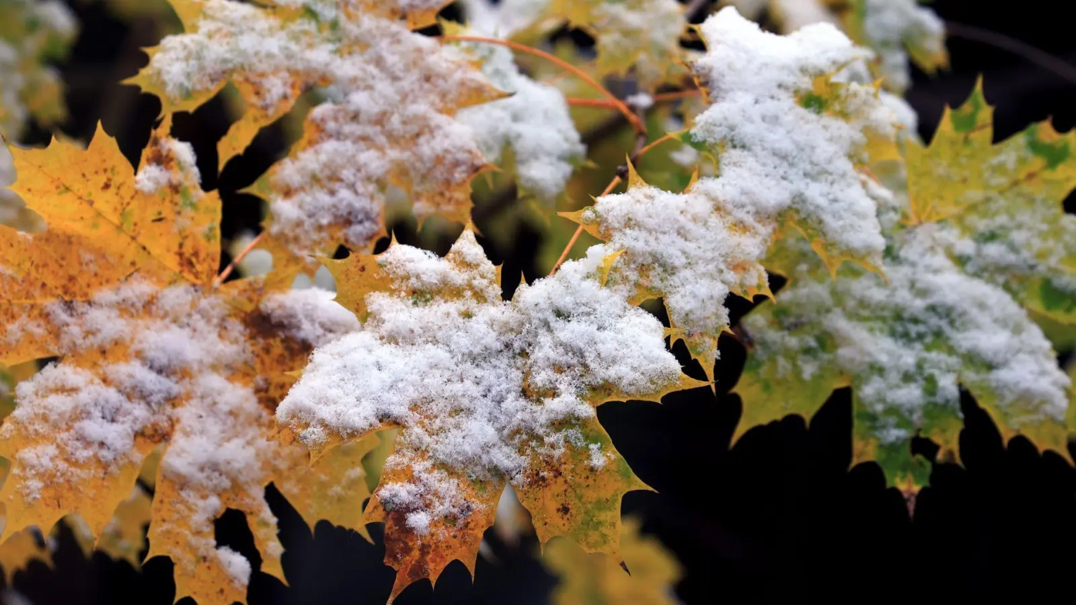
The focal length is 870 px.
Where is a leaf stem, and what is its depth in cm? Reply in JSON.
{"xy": [562, 66], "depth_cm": 22.7}
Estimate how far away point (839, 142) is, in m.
0.182
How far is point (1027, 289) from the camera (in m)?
0.209
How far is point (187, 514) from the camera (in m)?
0.171
